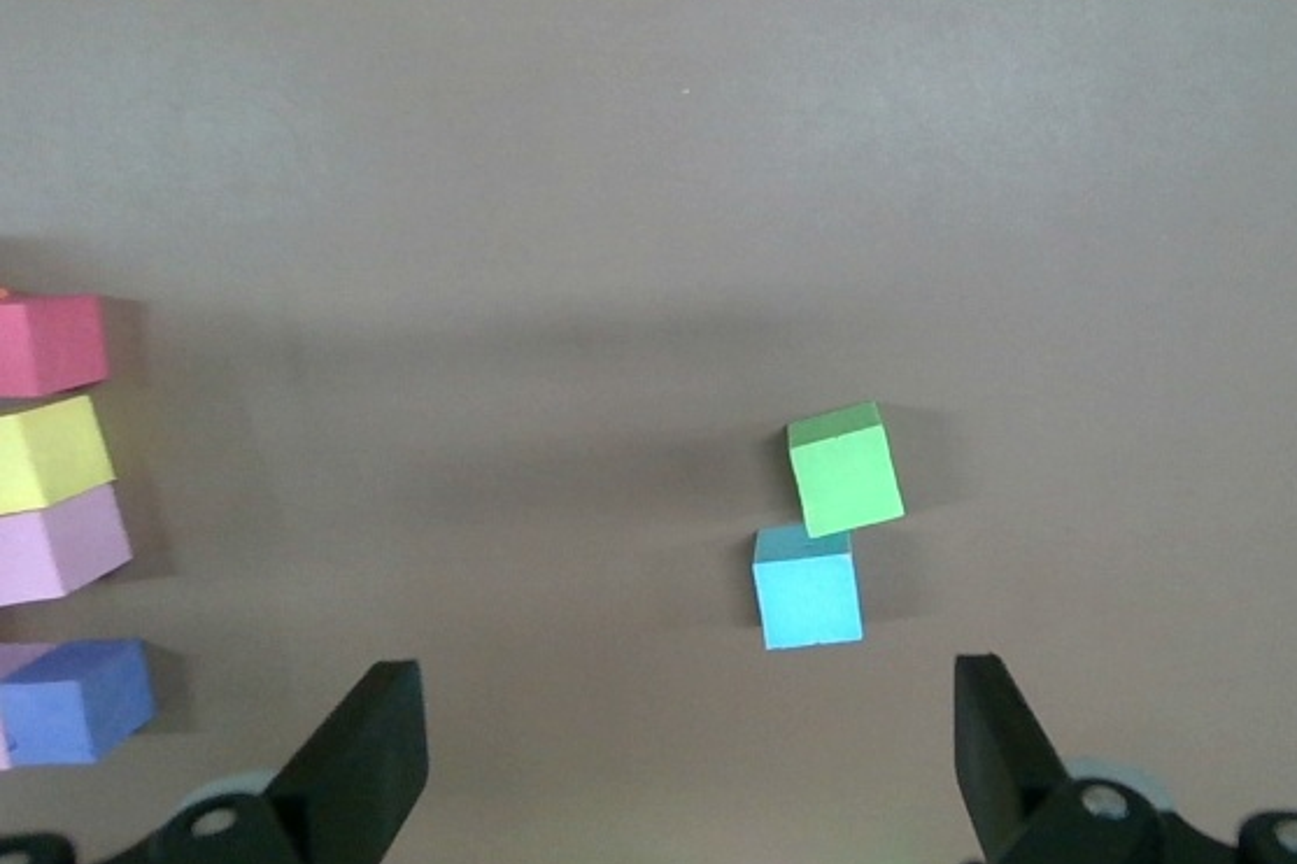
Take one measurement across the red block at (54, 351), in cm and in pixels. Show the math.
Real size ≈ 6.2 cm
Opposite edges: (54, 296), (54, 392)
Apparent size = 392 - 296 = 96 px
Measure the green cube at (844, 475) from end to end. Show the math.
Real size ≈ 7.3 cm
Opposite edges: (830, 413), (856, 526)
Apparent size = √((856 - 830)² + (526 - 413)²) = 116 px
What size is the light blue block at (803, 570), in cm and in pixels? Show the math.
Real size ≈ 7.6 cm
Opposite edges: (798, 524), (813, 644)
Apparent size = √((813 - 798)² + (644 - 524)²) = 121 px
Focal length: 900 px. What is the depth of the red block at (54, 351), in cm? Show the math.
Distance = focal length · real size / apparent size = 900 · 6.2 / 96 = 58.1 cm
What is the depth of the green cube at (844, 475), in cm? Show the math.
Distance = focal length · real size / apparent size = 900 · 7.3 / 116 = 56.6 cm
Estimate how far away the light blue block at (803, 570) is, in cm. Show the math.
Distance = focal length · real size / apparent size = 900 · 7.6 / 121 = 56.5 cm
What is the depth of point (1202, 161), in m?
0.551
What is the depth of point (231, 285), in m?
0.605
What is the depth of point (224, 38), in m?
0.576
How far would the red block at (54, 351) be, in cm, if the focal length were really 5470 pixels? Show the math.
Distance = focal length · real size / apparent size = 5470 · 6.2 / 96 = 353.3 cm
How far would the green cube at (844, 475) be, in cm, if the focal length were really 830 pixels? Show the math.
Distance = focal length · real size / apparent size = 830 · 7.3 / 116 = 52.2 cm
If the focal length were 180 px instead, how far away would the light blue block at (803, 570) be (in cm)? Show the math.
Distance = focal length · real size / apparent size = 180 · 7.6 / 121 = 11.3 cm
